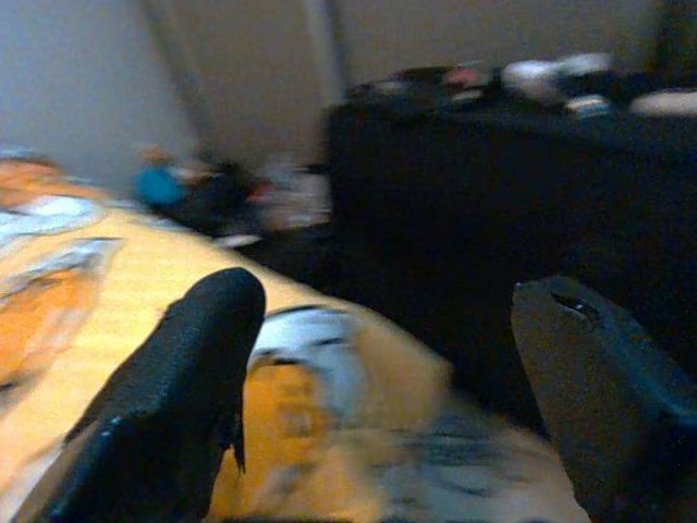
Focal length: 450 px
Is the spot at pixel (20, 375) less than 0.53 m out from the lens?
yes
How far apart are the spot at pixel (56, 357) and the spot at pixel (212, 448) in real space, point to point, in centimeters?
38.8 cm
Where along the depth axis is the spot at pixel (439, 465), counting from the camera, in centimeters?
86.8 cm
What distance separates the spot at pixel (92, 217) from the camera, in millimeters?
580 mm
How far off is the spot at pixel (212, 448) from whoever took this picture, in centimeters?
7.6 cm
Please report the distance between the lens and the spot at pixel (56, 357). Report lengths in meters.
0.384 m
